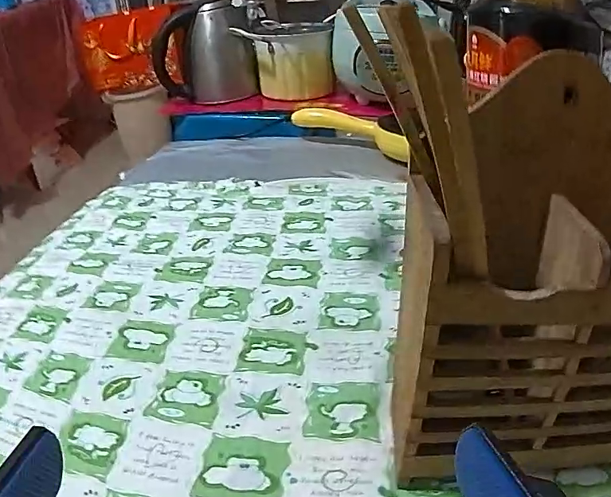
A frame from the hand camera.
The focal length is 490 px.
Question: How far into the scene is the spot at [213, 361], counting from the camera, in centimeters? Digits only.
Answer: 30.2

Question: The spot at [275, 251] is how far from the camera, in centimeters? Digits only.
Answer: 42.8

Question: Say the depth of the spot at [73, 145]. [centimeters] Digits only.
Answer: 195.6

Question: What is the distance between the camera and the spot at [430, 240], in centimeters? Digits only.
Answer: 16.7

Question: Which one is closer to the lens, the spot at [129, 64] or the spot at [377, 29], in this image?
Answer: spot at [377, 29]

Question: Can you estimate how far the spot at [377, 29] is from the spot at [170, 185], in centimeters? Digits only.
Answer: 47.6

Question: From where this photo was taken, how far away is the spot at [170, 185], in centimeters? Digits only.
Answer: 59.8

